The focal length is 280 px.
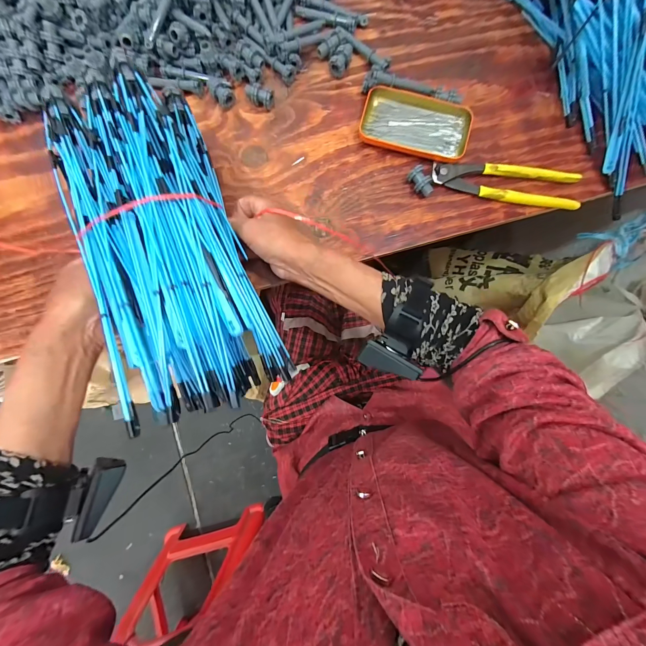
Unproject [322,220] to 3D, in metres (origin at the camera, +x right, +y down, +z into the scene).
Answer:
(-0.001, -0.141, 0.392)

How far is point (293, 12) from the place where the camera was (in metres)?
0.407

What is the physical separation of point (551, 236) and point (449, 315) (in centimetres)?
87.5

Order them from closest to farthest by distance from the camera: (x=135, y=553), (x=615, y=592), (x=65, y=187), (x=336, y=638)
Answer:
(x=615, y=592) → (x=336, y=638) → (x=65, y=187) → (x=135, y=553)

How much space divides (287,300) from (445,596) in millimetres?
522

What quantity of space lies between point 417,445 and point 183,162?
392 millimetres

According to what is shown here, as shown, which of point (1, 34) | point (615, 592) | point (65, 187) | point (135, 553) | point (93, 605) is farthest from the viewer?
point (135, 553)

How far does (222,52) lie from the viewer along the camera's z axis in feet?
1.289

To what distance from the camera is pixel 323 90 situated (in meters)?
0.410

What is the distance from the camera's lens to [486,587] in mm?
137

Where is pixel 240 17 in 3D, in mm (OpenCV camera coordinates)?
(-115, -424, 393)

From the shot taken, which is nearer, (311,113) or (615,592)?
(615,592)

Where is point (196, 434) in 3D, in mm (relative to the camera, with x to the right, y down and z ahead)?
(-533, 469, 1187)

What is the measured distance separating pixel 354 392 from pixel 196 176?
1.361 ft

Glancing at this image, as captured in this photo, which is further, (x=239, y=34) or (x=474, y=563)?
(x=239, y=34)

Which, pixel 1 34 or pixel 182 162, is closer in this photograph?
pixel 182 162

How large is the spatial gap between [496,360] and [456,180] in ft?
0.910

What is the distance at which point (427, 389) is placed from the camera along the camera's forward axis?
517 millimetres

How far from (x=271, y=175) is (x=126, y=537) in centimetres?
153.0

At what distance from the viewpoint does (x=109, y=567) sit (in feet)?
3.785

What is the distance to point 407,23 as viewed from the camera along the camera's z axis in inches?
16.43

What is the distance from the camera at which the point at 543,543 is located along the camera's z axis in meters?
0.150

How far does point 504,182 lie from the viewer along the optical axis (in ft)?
1.328
